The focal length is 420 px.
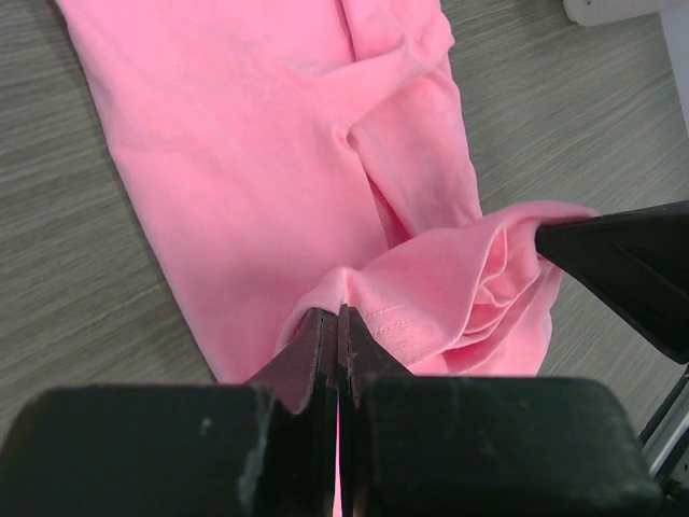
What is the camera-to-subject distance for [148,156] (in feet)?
0.615

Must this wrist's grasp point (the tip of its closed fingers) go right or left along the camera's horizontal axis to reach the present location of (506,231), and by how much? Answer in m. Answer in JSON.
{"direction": "right", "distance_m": 0.081}

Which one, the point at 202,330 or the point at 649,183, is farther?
the point at 649,183

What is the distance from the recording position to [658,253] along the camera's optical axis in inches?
6.85

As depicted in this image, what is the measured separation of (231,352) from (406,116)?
16.9cm

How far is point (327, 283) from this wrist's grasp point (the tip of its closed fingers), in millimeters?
11

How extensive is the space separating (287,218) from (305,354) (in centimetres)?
13.4

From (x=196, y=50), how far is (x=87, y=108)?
0.055m

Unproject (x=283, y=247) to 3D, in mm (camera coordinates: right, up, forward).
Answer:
(-32, 7, 218)

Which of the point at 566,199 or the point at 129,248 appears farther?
the point at 566,199

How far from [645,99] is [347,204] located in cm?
38.0

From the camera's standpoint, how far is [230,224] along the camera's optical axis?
206 mm

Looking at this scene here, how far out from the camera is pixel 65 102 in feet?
0.591

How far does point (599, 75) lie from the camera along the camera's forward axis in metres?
0.382

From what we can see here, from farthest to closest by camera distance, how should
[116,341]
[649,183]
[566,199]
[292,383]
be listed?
[649,183] → [566,199] → [116,341] → [292,383]

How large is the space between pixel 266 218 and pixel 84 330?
0.313ft

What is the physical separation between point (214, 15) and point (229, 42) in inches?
0.54

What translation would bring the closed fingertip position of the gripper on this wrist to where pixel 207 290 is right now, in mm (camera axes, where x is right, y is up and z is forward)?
(-63, 4, 52)

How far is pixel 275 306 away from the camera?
216 millimetres

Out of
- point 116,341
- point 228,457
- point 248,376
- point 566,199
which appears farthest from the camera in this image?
point 566,199

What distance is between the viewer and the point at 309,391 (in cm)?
7.2

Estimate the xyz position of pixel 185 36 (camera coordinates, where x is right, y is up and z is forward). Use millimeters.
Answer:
(-74, 104, 193)

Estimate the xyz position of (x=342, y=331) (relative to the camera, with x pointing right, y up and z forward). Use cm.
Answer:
(-0.1, -1.8, 11.1)

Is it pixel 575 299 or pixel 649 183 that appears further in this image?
pixel 649 183

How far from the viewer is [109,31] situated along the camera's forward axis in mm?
175

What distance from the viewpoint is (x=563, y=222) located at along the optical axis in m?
0.212

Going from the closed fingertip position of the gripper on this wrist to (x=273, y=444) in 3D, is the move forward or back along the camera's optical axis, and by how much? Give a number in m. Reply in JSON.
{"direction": "back", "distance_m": 0.111}
